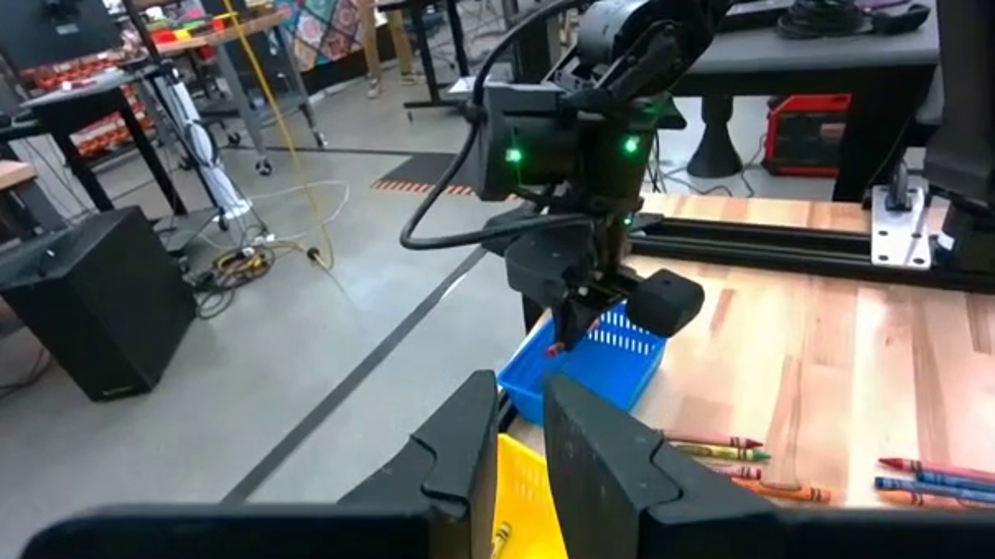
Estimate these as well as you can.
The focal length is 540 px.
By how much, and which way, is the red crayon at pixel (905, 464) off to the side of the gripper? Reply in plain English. The off-center distance of the red crayon at pixel (905, 464) from the gripper centerline is 31.7 cm to the right.
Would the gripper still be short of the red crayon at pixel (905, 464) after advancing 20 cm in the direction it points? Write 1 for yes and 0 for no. 1
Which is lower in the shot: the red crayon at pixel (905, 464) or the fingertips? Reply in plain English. In the shot, the red crayon at pixel (905, 464) appears lower than the fingertips.
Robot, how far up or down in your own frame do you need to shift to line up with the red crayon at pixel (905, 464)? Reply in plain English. The TCP, moving up or down in the tool frame to center on the red crayon at pixel (905, 464), needs to go 19.7 cm down.
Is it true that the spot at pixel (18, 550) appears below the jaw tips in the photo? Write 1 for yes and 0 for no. 1.
